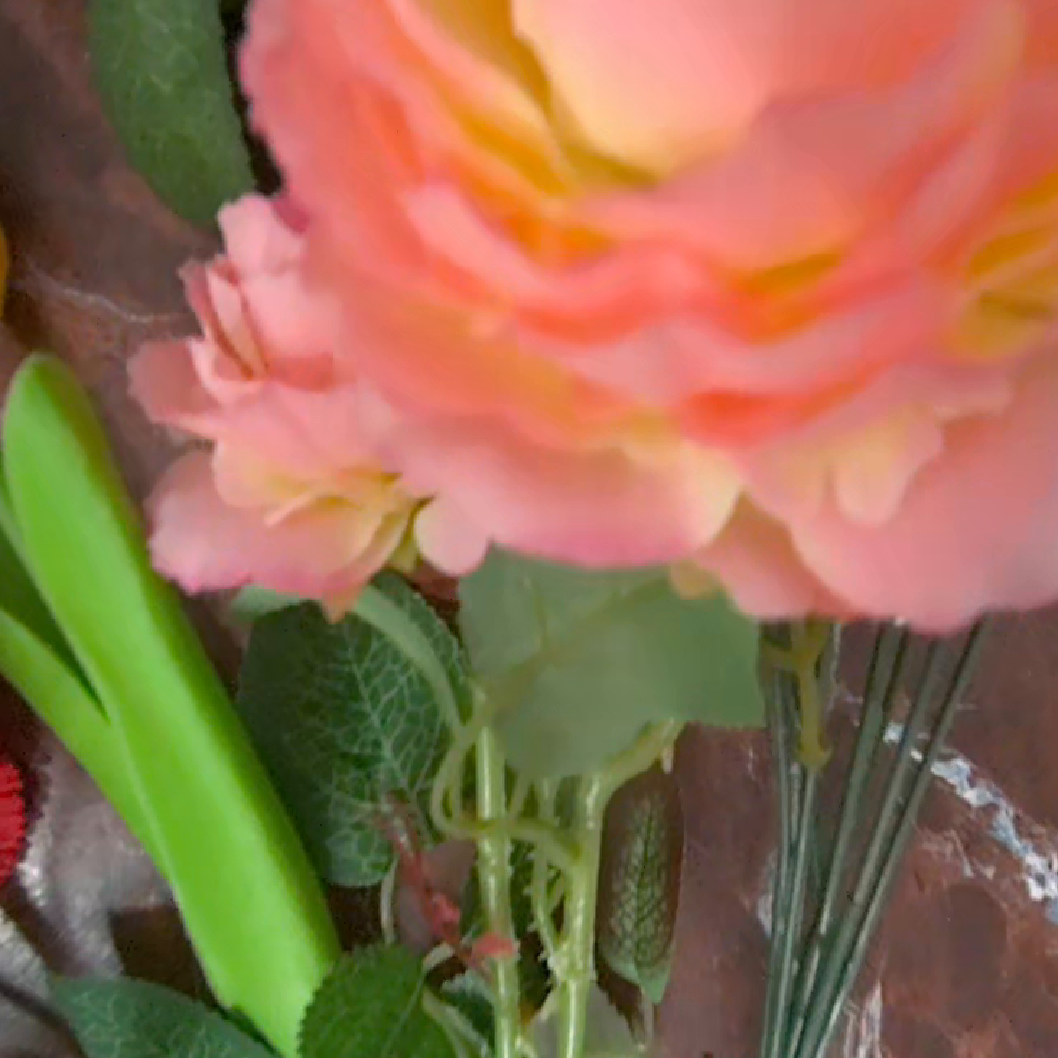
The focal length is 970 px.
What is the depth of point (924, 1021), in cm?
18.2
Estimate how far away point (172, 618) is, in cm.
11.2
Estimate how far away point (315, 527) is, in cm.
9.9
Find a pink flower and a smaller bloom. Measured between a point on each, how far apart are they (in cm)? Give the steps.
Pink flower: at (801, 57), depth ≈ 5.0 cm
Smaller bloom: at (282, 508), depth ≈ 9.9 cm
Gap across the image ≈ 4.8 cm
Depth gap = 9.9 − 5.0 = 4.9 cm
Total distance = √(gap across the image² + depth gap²) = √(4.8² + 4.9²) = 6.9 cm
